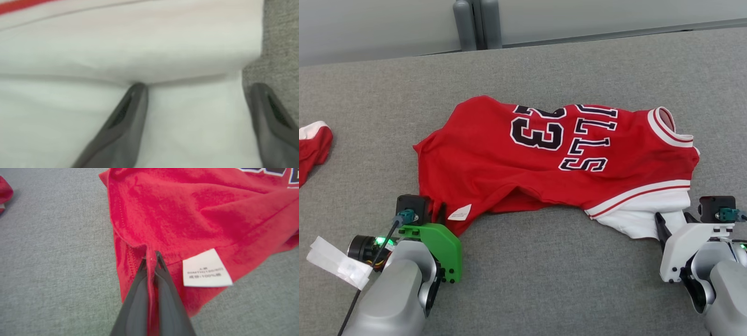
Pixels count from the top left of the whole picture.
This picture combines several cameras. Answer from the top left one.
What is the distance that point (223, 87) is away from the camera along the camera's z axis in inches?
3.61

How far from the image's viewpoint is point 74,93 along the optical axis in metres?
0.100

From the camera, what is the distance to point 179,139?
0.092 metres

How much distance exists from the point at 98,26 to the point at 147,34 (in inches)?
0.64

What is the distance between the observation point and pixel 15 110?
0.103 m

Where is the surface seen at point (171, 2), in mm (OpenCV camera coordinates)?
(7, -27, 92)

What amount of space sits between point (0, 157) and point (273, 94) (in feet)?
0.306

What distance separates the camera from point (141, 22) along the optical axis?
0.298 feet

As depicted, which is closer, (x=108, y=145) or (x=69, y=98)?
(x=108, y=145)

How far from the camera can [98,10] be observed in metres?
0.096

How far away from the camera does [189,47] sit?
86 mm

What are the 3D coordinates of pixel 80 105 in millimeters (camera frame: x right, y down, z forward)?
(-23, 7, 100)

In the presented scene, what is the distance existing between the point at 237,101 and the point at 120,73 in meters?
0.040

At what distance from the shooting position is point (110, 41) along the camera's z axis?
0.295 feet

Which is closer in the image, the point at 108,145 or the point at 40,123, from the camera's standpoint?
the point at 108,145

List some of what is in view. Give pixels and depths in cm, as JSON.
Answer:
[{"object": "sleeve", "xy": [53, 136], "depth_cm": 9.9}]

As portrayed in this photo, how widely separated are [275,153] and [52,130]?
7.2 cm
